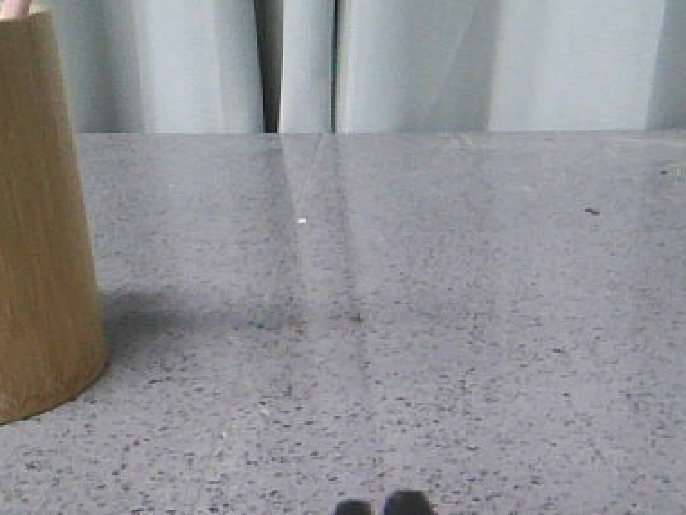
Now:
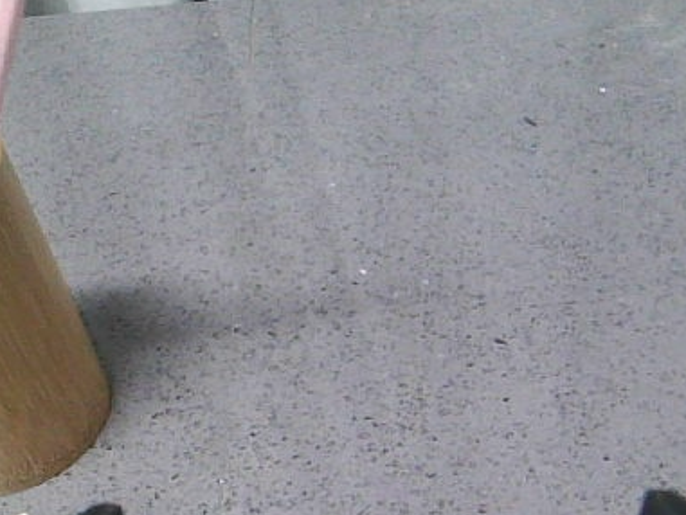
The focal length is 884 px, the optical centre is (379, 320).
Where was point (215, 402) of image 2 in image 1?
[224, 375]
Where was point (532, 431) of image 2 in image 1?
[597, 421]
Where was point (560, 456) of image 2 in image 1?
[634, 443]
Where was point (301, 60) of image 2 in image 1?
[361, 167]
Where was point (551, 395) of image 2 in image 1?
[621, 394]
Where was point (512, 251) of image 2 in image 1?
[573, 290]
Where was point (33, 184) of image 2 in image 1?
hidden
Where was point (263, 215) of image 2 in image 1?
[306, 254]
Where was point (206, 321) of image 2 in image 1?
[228, 318]
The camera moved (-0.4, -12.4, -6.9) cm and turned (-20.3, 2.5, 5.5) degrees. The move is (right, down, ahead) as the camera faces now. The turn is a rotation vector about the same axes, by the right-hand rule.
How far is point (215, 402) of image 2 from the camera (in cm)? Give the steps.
In image 1: (224, 375)
Lens distortion: small
Corrected for the turn = (224, 375) rotated by (20.3, -2.5, -5.5) degrees = (167, 71)
Parallax in y = 71 - 402 = -331 px
Pixels from centre = 71 - 320 = -249 px
Depth = (focal length · move down - pixels from centre · move ahead) / parallax = (884 · (-12.4) - (-249) · (-6.9)) / (-331) = (-10961.6 - 1718.1) / (-331) = -12679.7 / (-331) = 38.3 cm
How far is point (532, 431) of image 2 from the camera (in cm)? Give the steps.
In image 1: (597, 421)
Lens distortion: small
Corrected for the turn = (597, 421) rotated by (20.3, -2.5, -5.5) degrees = (555, 84)
Parallax in y = 84 - 431 = -347 px
Pixels from centre = 84 - 320 = -236 px
Depth = (focal length · move down - pixels from centre · move ahead) / parallax = (884 · (-12.4) - (-236) · (-6.9)) / (-347) = (-10961.6 - 1628.4) / (-347) = -12590 / (-347) = 36.3 cm
